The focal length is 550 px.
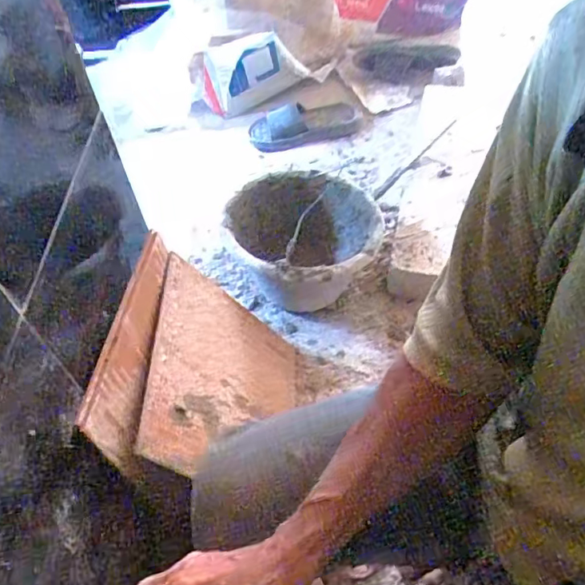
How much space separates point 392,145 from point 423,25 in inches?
25.19

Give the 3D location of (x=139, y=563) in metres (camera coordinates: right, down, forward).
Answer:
(-0.152, 0.268, 0.541)

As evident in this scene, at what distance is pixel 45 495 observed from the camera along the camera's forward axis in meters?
0.500

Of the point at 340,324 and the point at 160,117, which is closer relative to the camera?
the point at 340,324

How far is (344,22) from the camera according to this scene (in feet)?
5.124

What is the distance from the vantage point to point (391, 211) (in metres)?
1.131

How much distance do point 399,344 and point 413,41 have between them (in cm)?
112.2

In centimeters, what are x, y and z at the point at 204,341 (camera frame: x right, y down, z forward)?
(-11.9, 6.7, 74.6)

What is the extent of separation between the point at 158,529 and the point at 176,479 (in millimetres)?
56

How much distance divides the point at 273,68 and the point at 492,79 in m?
0.554

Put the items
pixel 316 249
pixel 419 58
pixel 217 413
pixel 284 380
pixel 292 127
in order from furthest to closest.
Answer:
pixel 419 58, pixel 292 127, pixel 316 249, pixel 284 380, pixel 217 413

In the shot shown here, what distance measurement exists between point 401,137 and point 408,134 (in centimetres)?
1.8

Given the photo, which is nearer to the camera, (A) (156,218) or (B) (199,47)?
(B) (199,47)

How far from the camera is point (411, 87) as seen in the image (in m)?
1.548

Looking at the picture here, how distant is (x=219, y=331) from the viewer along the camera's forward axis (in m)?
0.782

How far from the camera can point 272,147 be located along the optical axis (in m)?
1.326

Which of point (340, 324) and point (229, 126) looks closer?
point (340, 324)

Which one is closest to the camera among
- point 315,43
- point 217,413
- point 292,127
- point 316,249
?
point 217,413

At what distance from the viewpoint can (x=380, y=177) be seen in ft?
4.080

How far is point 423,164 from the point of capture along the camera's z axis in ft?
3.741

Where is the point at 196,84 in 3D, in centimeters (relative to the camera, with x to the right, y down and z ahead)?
(-25.7, -55.5, 147.5)

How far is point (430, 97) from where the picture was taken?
4.454 ft

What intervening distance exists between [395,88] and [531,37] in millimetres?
413
